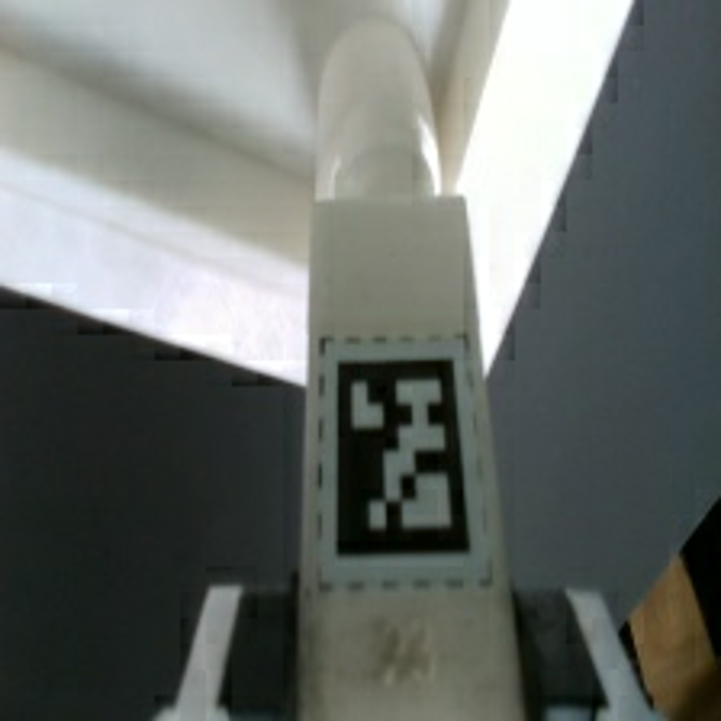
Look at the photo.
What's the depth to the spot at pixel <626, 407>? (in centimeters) 20.7 cm or so.
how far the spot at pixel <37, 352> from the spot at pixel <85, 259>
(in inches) They're about 2.4 in apart.
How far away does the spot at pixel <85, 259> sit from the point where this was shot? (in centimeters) Estimated at 13.8 cm.
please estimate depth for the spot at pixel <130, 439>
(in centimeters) Looks like 20.0 cm.
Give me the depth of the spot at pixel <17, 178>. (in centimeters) Maybe 12.9 cm.
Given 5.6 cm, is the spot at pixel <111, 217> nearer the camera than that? No
